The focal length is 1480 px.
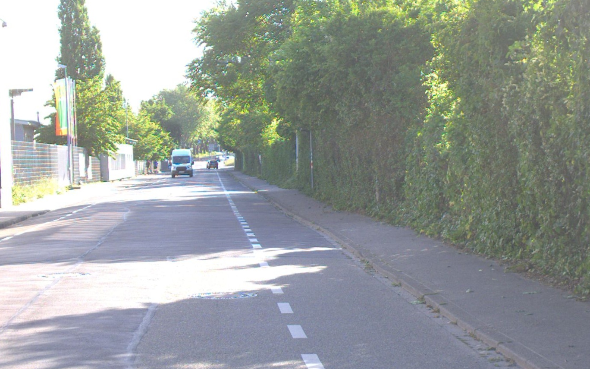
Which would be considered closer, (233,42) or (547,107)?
(547,107)

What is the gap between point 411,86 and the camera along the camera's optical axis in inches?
1206

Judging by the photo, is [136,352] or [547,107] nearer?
[136,352]

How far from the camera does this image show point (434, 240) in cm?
2434

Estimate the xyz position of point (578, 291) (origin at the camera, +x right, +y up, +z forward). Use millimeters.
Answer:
(2921, -1096, 15267)

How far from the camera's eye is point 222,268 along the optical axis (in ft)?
66.1

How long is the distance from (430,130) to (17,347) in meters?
19.1

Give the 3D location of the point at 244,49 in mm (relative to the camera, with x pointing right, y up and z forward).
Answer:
(-2005, 5336, 58786)

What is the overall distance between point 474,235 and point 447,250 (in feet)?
2.78

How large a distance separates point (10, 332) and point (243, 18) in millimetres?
45490

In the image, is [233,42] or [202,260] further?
[233,42]

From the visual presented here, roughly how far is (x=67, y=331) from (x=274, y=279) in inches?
230

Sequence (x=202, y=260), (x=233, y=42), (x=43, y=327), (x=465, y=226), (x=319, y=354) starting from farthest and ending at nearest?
(x=233, y=42) → (x=465, y=226) → (x=202, y=260) → (x=43, y=327) → (x=319, y=354)

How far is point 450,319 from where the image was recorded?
14.3 meters

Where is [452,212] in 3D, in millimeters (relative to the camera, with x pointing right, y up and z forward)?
(2782, -481, 26135)

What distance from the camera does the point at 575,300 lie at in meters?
14.5

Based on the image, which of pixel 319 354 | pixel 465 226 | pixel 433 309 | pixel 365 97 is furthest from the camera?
pixel 365 97

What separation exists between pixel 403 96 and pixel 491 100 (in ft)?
36.7

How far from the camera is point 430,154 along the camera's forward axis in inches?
1144

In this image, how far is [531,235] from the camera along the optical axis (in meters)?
18.9

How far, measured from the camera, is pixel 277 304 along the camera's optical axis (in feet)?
50.8

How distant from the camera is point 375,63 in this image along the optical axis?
31308 millimetres

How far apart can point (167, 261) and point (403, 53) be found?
11.2 metres
